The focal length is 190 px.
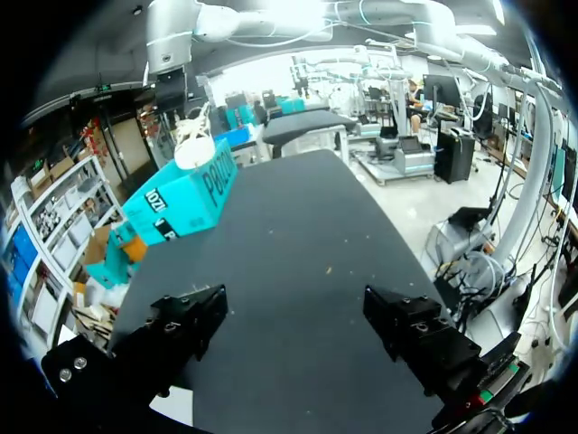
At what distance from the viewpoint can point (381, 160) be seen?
2078 millimetres

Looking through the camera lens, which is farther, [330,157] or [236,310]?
[330,157]

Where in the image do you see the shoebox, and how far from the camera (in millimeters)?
[181, 200], 413 millimeters

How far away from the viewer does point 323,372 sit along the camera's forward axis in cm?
18.0

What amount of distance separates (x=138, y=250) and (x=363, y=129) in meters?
3.507

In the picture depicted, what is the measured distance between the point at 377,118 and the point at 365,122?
400mm

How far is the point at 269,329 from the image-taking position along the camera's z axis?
243 mm

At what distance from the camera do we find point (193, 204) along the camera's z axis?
426 millimetres

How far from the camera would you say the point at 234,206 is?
0.539 m

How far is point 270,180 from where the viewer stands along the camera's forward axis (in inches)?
24.86

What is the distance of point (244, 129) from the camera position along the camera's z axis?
1404mm

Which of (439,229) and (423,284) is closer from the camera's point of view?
(423,284)

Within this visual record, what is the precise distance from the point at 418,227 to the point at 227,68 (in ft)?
16.662

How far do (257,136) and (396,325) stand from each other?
1.635m

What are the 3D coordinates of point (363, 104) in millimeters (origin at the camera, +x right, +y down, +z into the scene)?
(1371, -2318, 3076)

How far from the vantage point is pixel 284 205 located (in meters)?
0.489

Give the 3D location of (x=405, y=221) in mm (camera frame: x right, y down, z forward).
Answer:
(870, -1, 1322)

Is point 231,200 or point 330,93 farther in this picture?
point 330,93
